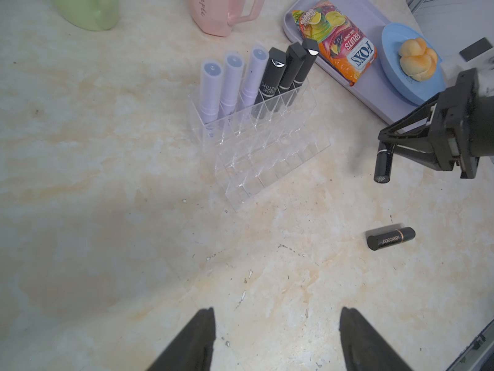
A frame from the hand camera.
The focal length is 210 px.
Please report the distance between the lens and the lilac tray near (372, 89).
roughly 38.9 centimeters

What's the along-axis gap between the gripper tips and the pink mug near (216, 14)?
roughly 27.0 centimeters

Compute the up-down displacement of the pink mug near (216, 14) from the gripper's pointing axis in the gripper's frame.
up: 16.2 centimeters

The pink mug near (216, 14), left or right of the fingertips, and how much?
left: 7.0 centimeters

